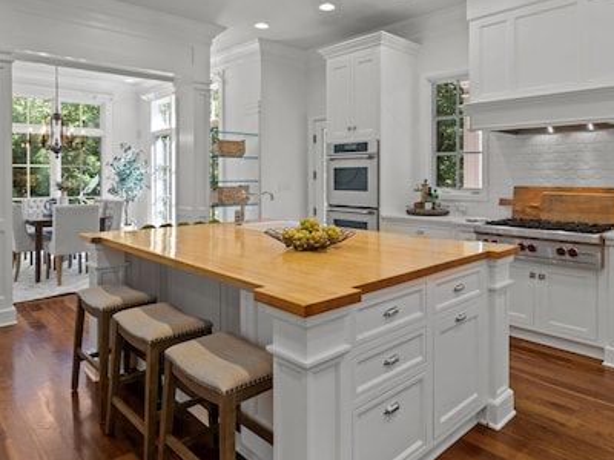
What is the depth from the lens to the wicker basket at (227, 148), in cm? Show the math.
Edge pixels: (212, 148), (245, 148)
Real size across the line of sight ~ 38.4 cm
Apparent size = 245 - 212 = 33 px
Focal length ~ 470 px
Depth = focal length * real size / apparent size = 470 * 38.4 / 33 = 546.9 cm
